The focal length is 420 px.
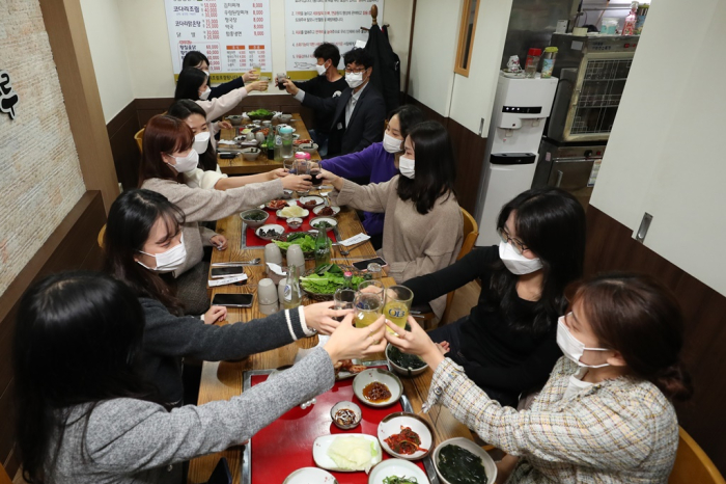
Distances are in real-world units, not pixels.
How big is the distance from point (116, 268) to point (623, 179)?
2.55m

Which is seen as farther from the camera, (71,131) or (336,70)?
(336,70)

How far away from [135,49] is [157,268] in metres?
4.83

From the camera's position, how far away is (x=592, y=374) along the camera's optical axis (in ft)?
4.25

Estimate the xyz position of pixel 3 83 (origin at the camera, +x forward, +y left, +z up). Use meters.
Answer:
(2.01, 1.73, 0.76)

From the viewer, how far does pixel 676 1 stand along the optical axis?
6.72 ft

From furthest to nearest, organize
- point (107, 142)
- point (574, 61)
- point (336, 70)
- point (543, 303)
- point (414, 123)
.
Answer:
point (336, 70) > point (574, 61) > point (107, 142) > point (414, 123) > point (543, 303)

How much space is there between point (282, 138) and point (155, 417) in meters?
3.04

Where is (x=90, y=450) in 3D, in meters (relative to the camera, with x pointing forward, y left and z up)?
(0.96, 0.62, -0.48)

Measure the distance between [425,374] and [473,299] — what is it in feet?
7.33

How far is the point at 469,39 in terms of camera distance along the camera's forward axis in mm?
4180

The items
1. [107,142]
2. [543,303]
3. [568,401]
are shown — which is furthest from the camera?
[107,142]

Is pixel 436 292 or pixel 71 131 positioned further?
pixel 71 131

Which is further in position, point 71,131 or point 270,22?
point 270,22

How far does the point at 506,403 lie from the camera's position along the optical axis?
176cm

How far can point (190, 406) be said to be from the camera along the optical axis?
1108mm

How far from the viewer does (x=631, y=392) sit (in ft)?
3.67

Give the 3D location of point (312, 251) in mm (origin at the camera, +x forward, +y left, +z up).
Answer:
(2195, 264, -52)

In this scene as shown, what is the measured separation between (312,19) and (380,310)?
5124mm

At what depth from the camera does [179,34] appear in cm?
520

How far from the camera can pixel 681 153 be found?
1.95 m

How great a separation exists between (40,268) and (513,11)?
4.51m

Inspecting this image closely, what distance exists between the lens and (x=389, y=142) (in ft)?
9.32
